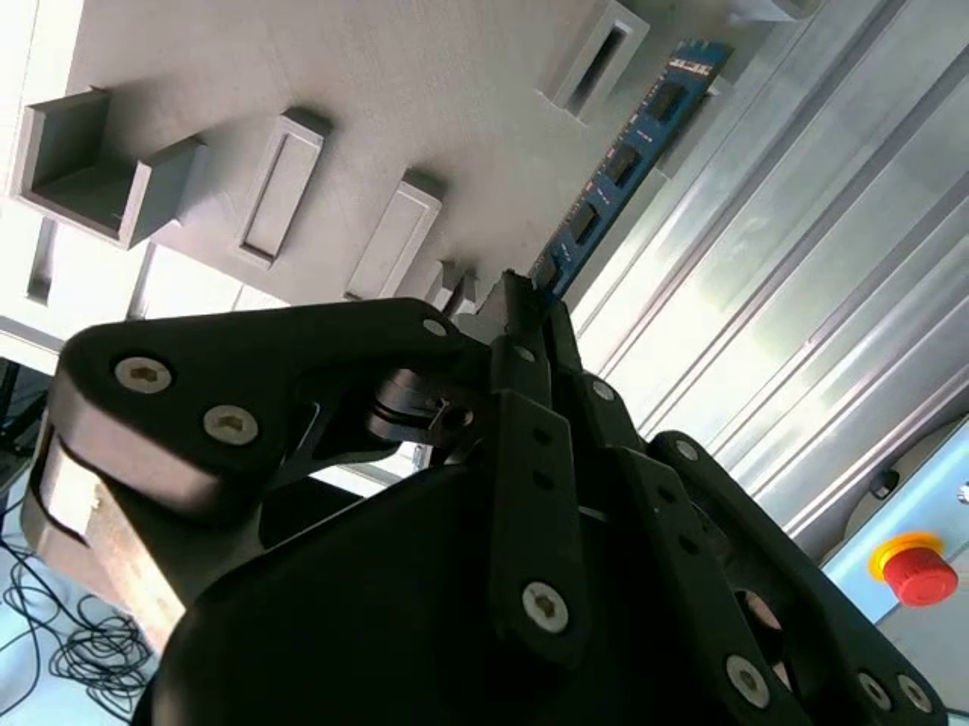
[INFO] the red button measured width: 1.1in.
